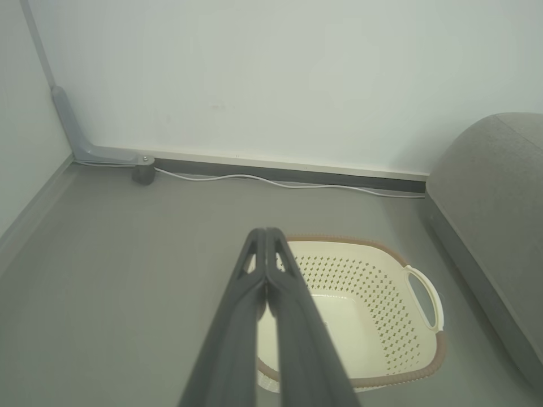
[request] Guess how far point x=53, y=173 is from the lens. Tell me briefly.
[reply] The distance from the camera to point x=53, y=173 is 67.4 centimeters.
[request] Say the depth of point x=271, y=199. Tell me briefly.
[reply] Point x=271, y=199 has a depth from the camera of 81.8 centimeters.
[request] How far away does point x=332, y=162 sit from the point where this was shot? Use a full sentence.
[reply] The distance from the camera to point x=332, y=162 comes out to 86.1 centimeters.
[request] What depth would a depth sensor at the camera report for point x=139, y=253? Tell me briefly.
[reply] The distance from the camera to point x=139, y=253 is 62.2 centimeters.
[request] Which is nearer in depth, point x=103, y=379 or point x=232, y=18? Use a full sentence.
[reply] Of point x=103, y=379 and point x=232, y=18, the lower depth value goes to point x=103, y=379.
